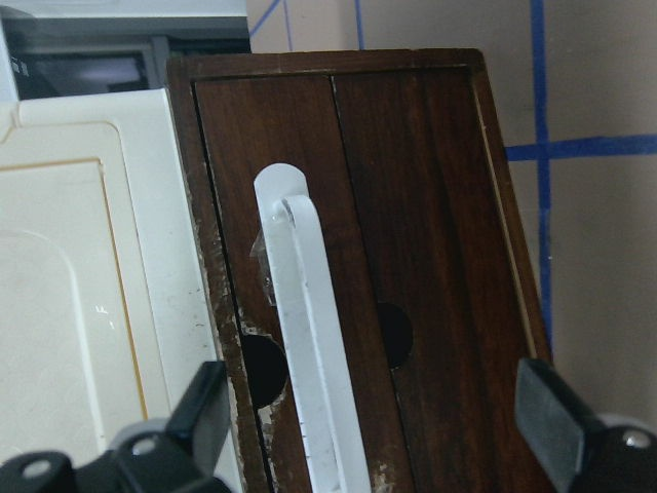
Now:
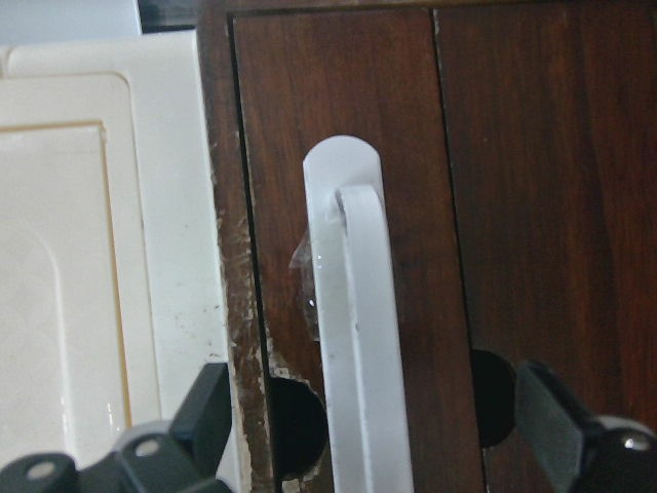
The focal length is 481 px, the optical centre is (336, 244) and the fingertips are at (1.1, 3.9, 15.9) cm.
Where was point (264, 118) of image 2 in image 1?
[223, 153]
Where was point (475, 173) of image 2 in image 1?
[368, 185]
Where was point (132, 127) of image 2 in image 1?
[124, 162]
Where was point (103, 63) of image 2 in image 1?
[96, 114]
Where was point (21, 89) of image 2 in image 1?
[31, 135]
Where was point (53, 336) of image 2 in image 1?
[73, 323]
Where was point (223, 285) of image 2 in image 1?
[203, 272]
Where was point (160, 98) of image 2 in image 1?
[143, 139]
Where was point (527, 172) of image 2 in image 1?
[400, 183]
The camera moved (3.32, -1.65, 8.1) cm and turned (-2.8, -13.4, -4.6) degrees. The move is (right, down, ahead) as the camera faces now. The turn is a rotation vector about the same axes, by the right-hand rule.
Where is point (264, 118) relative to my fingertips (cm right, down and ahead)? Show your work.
Same point in image 1: (223, 153)
Lens distortion: small
With the camera's turn undone = (223, 153) rotated by (2.8, 13.4, 4.6) degrees = (345, 127)
Parallax in x = 345 - 264 = 81 px
Pixels from centre = 345 - 336 = 9 px
Depth = (focal length × move right - pixels from centre × move ahead) / parallax = (481 × 3.32 - 9 × 8.1) / 81 = (1596.92 - 72.9) / 81 = 1524.02 / 81 = 18.8 cm
Right of the camera = (x - centre x) × depth / focal length = (264 - 336) × 18.8 / 481 = -2.8 cm
Down from the camera = (y - centre y) × depth / focal length = (118 - 244) × 18.8 / 481 = -4.9 cm
From the fingertips = (right, down, depth) - fingertips = (-2.8, -4.9, 18.8) - (1.1, 3.9, 15.9) = (-3.9, -8.8, 2.9) cm
Would the fingertips close on that exact spot? no
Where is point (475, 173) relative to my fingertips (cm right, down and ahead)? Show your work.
Same point in image 1: (368, 185)
Lens distortion: small
With the camera's turn undone = (368, 185) rotated by (2.8, 13.4, 4.6) degrees = (492, 165)
Parallax in x = 492 - 475 = 17 px
Pixels from centre = 492 - 336 = 156 px
Depth = (focal length × move right - pixels from centre × move ahead) / parallax = (481 × 3.32 - 156 × 8.1) / 17 = (1596.92 - 1263.6) / 17 = 333.32 / 17 = 19.6 cm
Right of the camera = (x - centre x) × depth / focal length = (475 - 336) × 19.6 / 481 = 5.7 cm
Down from the camera = (y - centre y) × depth / focal length = (173 - 244) × 19.6 / 481 = -2.9 cm
From the fingertips = (right, down, depth) - fingertips = (5.7, -2.9, 19.6) - (1.1, 3.9, 15.9) = (4.6, -6.8, 3.7) cm
Would the fingertips close on that exact spot? no
